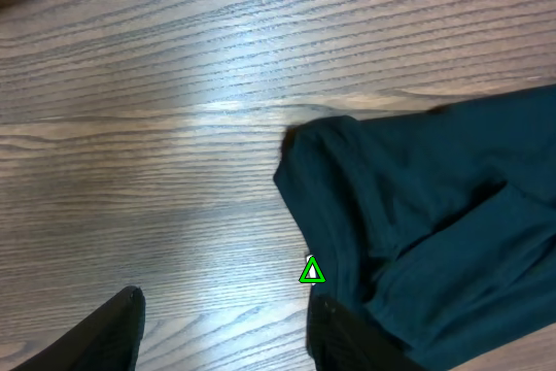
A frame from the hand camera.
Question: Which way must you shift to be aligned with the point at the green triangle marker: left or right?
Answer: Right

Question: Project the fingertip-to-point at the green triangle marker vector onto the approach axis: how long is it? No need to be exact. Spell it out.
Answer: Fifteen centimetres

